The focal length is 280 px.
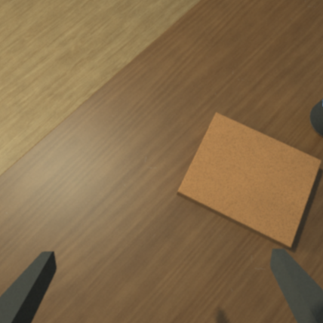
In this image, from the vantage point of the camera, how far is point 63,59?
4.261 ft

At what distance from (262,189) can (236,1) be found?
0.290 meters

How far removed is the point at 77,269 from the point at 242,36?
1.237 ft

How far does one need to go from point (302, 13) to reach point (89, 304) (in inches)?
19.05

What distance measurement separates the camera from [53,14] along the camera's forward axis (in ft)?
4.462

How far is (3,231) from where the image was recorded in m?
0.332

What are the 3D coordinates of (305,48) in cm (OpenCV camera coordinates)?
(20.6, -16.2, 39.2)

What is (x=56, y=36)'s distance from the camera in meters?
1.330

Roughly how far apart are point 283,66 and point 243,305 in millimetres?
312

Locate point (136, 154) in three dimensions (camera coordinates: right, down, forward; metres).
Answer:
(-0.032, -0.009, 0.354)

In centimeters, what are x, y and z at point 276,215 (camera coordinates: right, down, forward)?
(12.8, 6.0, 30.8)

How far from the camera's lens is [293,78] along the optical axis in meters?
0.380

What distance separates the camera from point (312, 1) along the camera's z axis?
412mm

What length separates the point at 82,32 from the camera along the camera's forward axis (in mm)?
1335

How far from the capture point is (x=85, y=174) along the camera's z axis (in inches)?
13.70

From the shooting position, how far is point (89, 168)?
0.350 m
